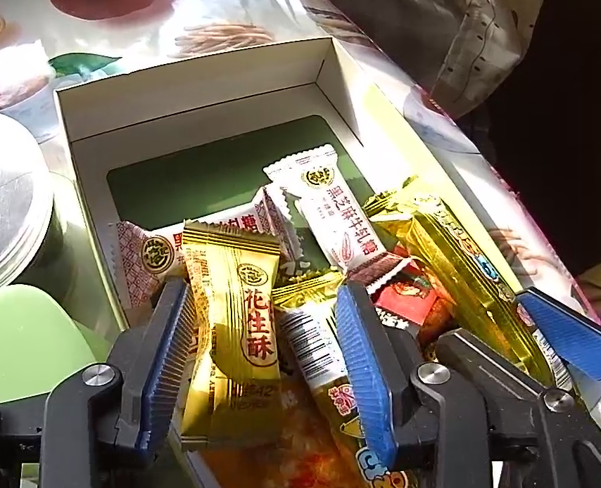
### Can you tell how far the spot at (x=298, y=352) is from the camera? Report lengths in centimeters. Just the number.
15.2

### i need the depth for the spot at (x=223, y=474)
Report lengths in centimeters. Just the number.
13.8

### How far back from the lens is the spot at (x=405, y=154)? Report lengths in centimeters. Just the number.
20.3

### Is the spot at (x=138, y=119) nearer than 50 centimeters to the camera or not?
Yes

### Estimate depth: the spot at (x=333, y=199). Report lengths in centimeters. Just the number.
18.4

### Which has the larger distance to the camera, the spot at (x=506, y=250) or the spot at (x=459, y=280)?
spot at (x=506, y=250)

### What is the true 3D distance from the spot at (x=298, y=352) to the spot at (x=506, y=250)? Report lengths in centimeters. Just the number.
13.6

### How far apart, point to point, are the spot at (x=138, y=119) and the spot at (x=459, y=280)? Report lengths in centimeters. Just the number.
16.2

